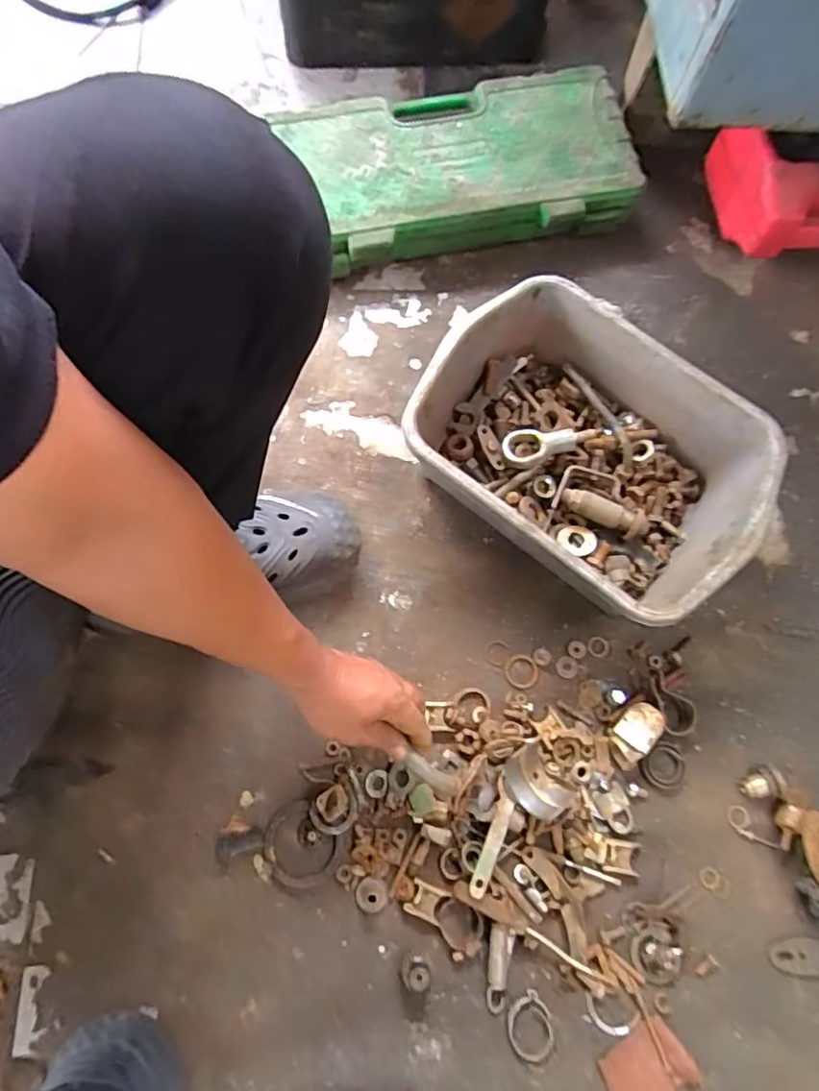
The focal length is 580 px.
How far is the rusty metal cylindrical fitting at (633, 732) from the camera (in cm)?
57.6
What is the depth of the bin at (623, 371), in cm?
61.5
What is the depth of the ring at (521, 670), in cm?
61.0
